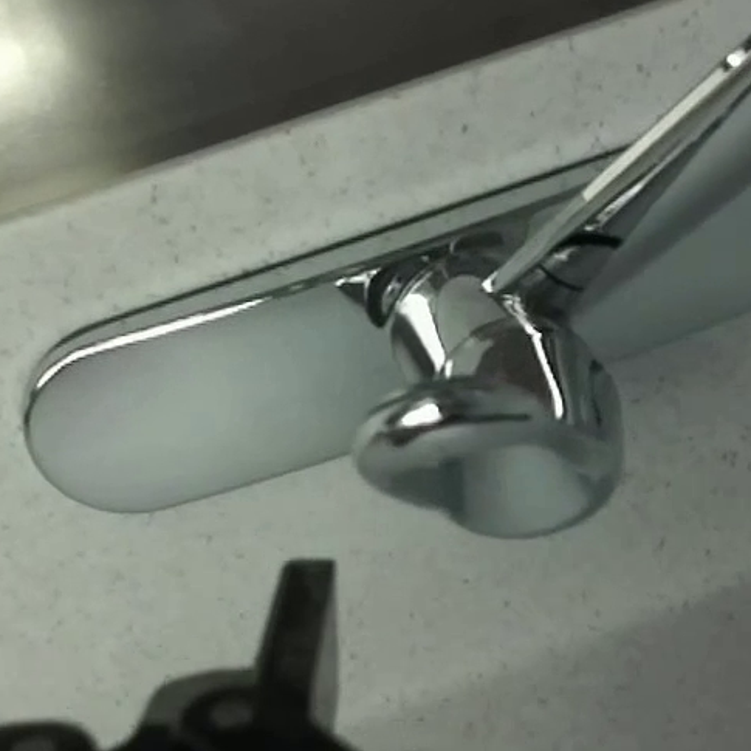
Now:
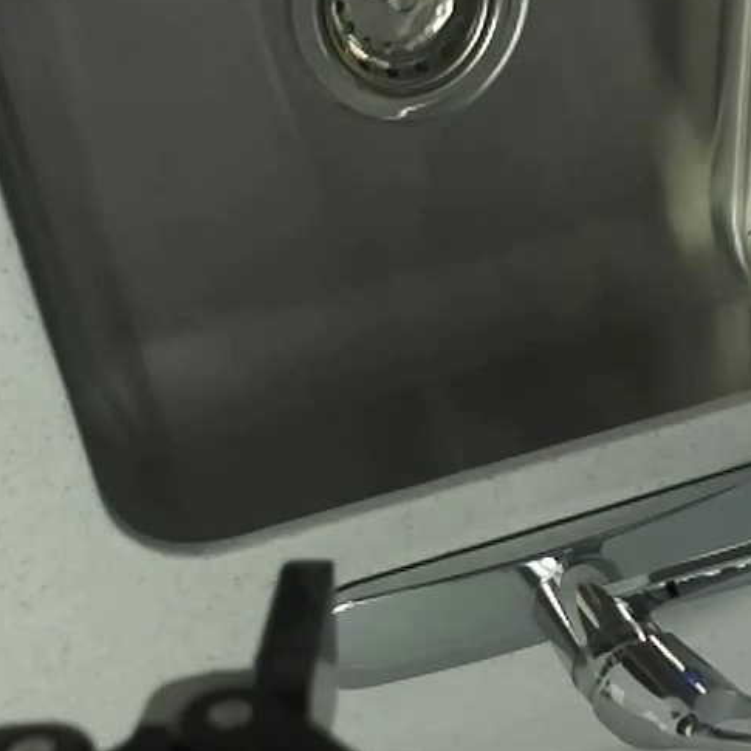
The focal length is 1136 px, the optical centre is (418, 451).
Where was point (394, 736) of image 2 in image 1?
[246, 601]
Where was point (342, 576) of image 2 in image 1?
[77, 322]
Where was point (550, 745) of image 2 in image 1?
[512, 620]
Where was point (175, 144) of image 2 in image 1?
out of view
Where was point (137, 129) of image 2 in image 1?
out of view
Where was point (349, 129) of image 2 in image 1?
out of view
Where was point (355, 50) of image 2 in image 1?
out of view
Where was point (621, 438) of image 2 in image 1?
[505, 52]
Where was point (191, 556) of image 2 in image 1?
out of view
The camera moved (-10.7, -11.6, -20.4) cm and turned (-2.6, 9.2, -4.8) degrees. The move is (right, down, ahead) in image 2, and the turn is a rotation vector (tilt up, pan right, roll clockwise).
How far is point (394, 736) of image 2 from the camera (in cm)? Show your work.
Match in image 1: (246, 601)
Lens distortion: small
Without the rotation = (246, 601) rotated by (2.6, -9.2, 4.8) degrees = (44, 530)
Parallax in x = 44 − 394 = -350 px
Pixels from centre = 44 − 418 = -374 px
Depth = (focal length × move right − pixels from centre × move ahead) ÷ parallax = (1136 × (-10.7) − (-374) × (-20.4)) ÷ (-350) = (-12155.2 − 7629.6) ÷ (-350) = -19784.8 ÷ (-350) = 56.5 cm
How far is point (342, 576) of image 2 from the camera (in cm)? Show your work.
Match in image 1: (77, 322)
Lens distortion: small
Without the rotation = (77, 322) rotated by (2.6, -9.2, 4.8) degrees = (-121, 221)
Parallax in x = -121 − 342 = -463 px
Pixels from centre = -121 − 418 = -539 px
Depth = (focal length × move right − pixels from centre × move ahead) ÷ parallax = (1136 × (-10.7) − (-539) × (-20.4)) ÷ (-463) = (-12155.2 − 10995.6) ÷ (-463) = -23150.8 ÷ (-463) = 50.0 cm
